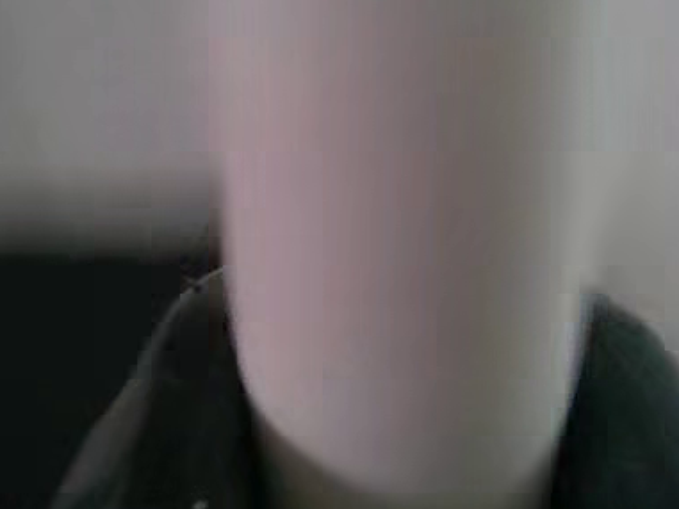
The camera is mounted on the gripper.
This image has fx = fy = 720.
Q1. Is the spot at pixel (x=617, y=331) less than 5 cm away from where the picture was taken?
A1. no

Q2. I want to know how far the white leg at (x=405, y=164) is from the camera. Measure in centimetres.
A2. 5.5 cm

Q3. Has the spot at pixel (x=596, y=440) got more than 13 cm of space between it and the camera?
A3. no

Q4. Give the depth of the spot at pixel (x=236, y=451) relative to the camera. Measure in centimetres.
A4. 6.1 cm

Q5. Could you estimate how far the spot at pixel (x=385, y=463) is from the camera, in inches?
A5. 2.5 in

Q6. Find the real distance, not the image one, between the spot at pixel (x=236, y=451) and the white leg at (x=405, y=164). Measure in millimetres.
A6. 28 mm

